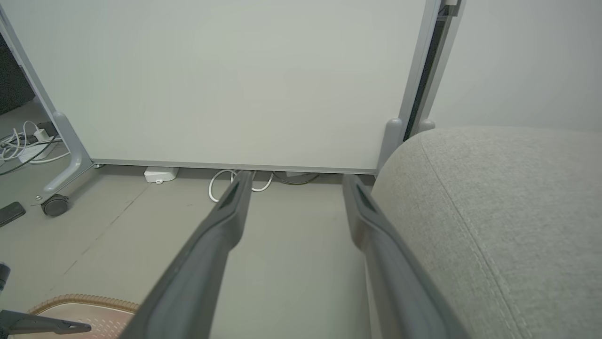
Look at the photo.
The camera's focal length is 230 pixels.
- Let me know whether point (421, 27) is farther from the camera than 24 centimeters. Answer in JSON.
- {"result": true}
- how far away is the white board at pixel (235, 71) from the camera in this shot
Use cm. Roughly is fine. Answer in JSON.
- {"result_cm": 55}
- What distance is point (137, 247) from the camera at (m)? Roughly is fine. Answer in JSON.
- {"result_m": 0.57}
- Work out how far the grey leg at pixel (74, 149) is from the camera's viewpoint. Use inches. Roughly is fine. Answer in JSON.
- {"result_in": 28}
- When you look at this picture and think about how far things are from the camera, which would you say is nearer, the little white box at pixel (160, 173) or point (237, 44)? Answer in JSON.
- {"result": "point (237, 44)"}
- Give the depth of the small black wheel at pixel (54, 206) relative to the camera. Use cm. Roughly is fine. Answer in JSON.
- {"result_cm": 64}
